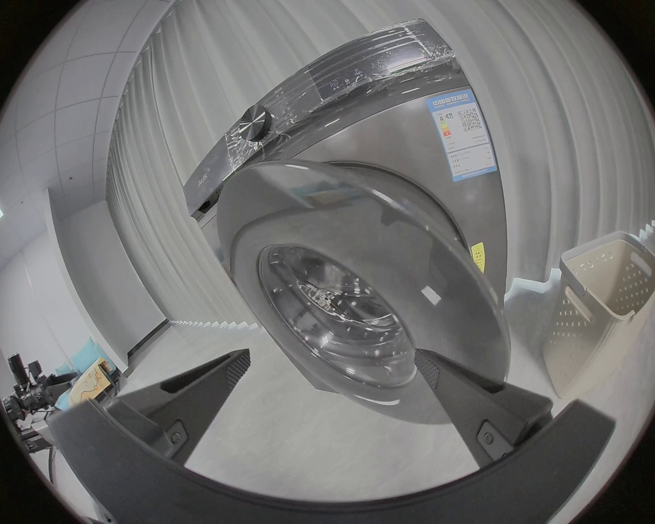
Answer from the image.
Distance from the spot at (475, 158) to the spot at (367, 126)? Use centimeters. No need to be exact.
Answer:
14cm
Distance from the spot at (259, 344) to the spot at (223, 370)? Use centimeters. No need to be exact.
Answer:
121cm
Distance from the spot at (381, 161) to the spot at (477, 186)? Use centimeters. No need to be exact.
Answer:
13cm
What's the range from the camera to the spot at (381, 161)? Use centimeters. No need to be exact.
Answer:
21cm
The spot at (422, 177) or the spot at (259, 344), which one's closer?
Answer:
the spot at (422, 177)
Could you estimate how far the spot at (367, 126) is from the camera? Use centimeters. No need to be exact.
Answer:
19cm
